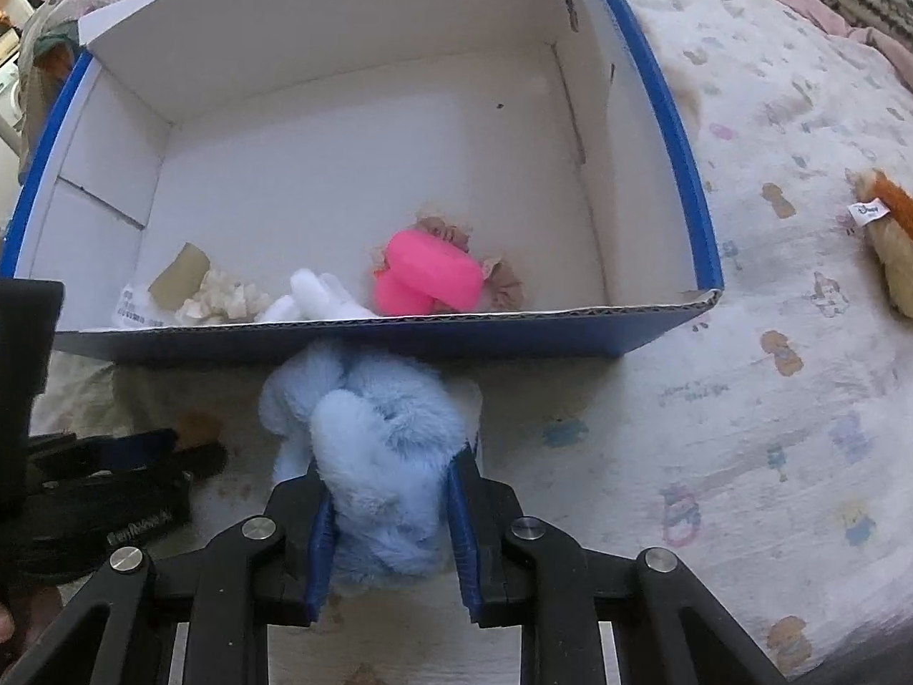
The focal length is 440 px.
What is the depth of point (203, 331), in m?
0.13
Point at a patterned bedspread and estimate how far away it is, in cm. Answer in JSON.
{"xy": [703, 447], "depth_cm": 15.8}
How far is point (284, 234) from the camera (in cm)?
26.4
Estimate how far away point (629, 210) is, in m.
0.16
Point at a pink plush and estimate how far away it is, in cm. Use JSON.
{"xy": [425, 263], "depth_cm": 19.3}
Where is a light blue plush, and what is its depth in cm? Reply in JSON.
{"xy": [377, 419], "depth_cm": 11.3}
